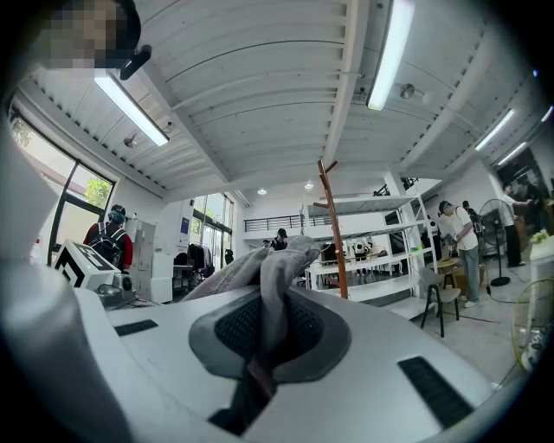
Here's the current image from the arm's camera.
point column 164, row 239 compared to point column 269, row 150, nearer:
point column 269, row 150
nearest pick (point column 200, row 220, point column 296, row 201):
point column 200, row 220
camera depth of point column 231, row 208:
702cm
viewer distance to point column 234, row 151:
204cm
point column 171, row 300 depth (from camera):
218cm
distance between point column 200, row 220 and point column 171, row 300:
297cm
